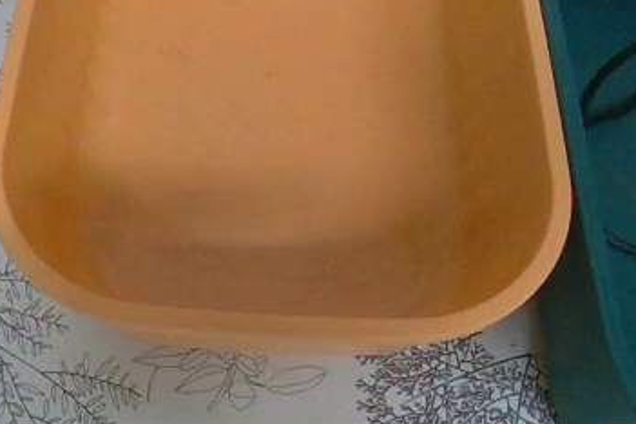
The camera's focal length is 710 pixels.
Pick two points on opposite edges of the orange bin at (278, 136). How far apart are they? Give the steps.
Physical size ≈ 16.1 cm
Edges: (6, 65), (548, 65)
Apparent size = 548 - 6 = 542 px
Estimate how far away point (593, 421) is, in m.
0.204
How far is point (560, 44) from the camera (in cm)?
21.9
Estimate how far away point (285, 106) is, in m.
0.277
